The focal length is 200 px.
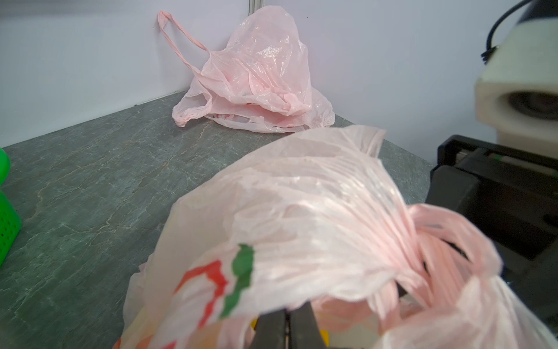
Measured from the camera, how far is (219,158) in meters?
0.399

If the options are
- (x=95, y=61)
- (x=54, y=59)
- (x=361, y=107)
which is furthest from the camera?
(x=361, y=107)

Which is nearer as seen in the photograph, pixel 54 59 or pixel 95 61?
pixel 54 59

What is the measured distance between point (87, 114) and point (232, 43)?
0.368m

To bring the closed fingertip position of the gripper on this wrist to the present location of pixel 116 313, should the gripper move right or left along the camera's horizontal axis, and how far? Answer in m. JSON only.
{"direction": "left", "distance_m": 0.182}

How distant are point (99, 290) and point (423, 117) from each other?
29.14 inches

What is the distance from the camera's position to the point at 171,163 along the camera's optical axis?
370mm

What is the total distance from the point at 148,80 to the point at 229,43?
22.5 centimetres

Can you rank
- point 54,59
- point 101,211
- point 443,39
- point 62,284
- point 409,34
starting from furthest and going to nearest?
point 409,34, point 443,39, point 54,59, point 101,211, point 62,284

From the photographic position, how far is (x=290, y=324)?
6.6 centimetres

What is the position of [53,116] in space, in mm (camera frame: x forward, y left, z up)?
(383, 447, 102)

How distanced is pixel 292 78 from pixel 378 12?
26.6 centimetres

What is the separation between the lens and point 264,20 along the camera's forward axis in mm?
547

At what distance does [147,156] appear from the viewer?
370mm

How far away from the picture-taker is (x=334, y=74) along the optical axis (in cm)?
62.7

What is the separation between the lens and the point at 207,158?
394 millimetres

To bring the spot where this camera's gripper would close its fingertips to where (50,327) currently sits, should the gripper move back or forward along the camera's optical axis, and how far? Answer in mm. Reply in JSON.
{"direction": "forward", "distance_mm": 104}

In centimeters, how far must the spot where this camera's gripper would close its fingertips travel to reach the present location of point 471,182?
10.7

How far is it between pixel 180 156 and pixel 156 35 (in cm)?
30.6

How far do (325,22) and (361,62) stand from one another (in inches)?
6.10

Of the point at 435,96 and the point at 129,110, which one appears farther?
the point at 435,96

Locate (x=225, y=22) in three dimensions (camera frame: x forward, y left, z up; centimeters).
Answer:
(59.9, 17.2, 42.8)

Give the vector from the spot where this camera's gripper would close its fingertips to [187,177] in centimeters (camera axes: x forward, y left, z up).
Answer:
(25.8, 16.9, 4.1)

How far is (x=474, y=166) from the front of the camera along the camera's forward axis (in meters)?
0.104

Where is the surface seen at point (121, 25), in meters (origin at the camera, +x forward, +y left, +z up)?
(0.407, 0.333, 0.286)

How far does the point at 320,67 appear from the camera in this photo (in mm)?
641
